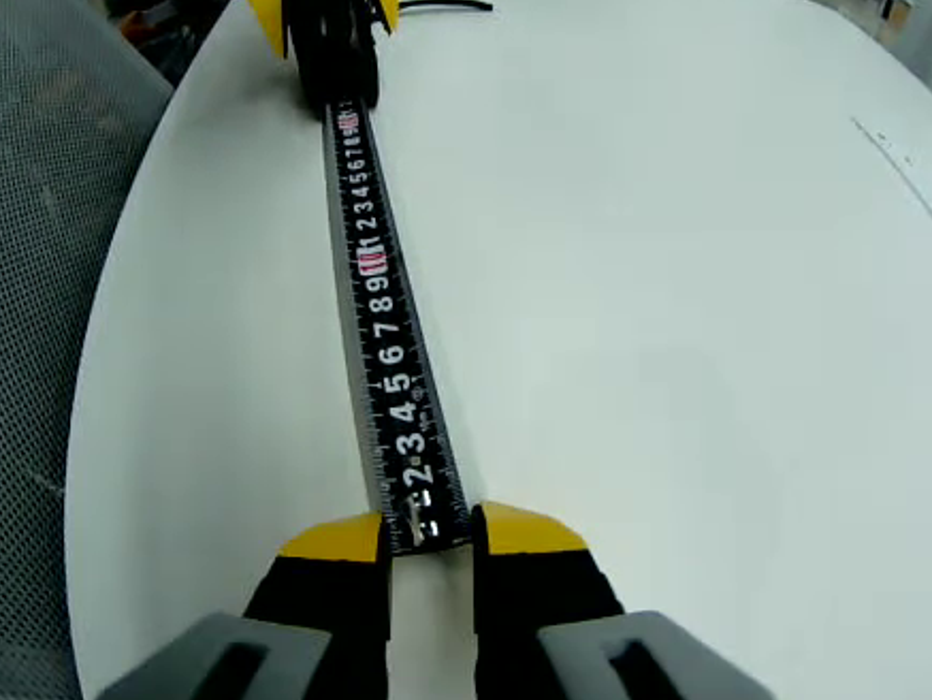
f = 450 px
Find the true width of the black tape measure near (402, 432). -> 25 millimetres.
